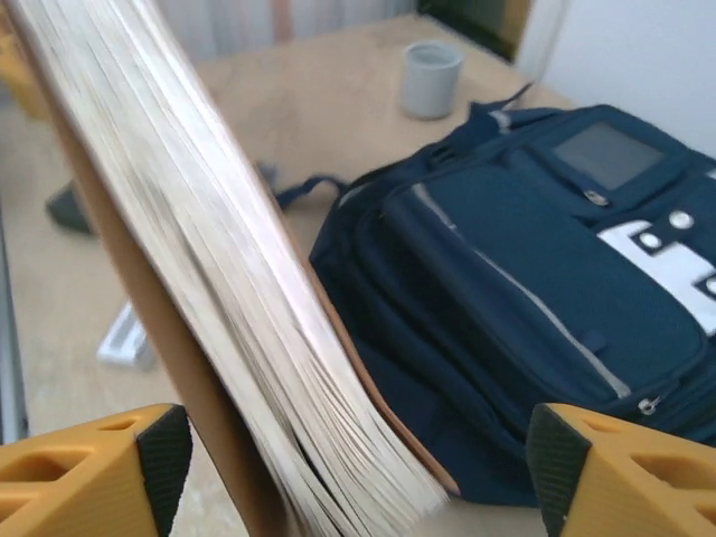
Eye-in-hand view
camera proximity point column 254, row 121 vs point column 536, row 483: Point column 536, row 483
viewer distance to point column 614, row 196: 41.2 cm
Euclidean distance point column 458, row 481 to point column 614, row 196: 30.4 cm
